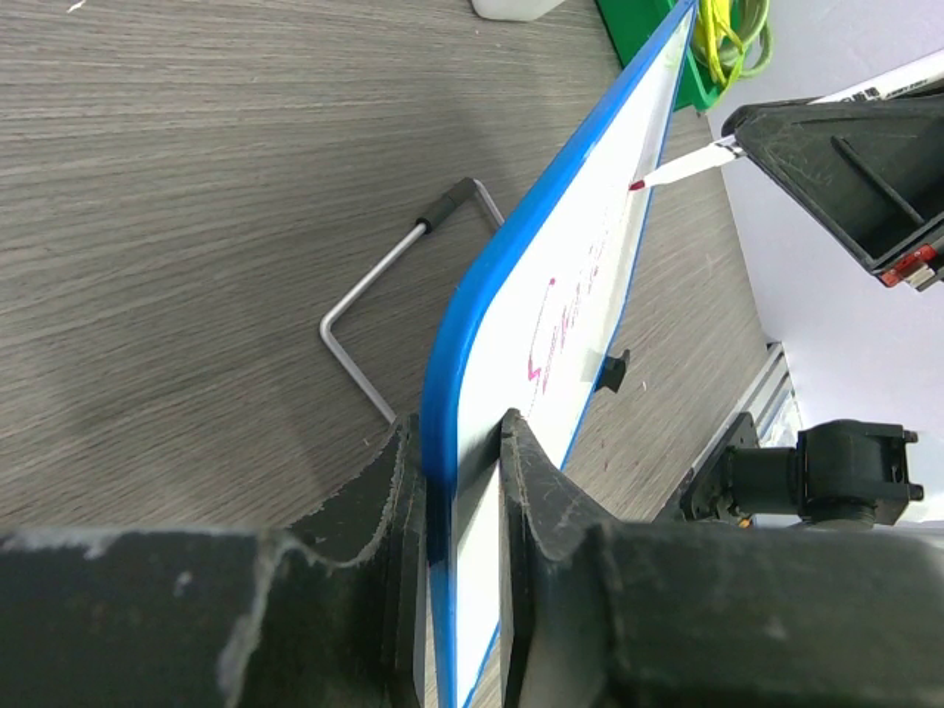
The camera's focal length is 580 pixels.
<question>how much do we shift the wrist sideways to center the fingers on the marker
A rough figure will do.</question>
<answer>0.09 m to the right</answer>
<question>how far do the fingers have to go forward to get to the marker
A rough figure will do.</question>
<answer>0.14 m</answer>
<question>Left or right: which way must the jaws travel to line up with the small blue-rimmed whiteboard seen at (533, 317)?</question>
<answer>Right</answer>
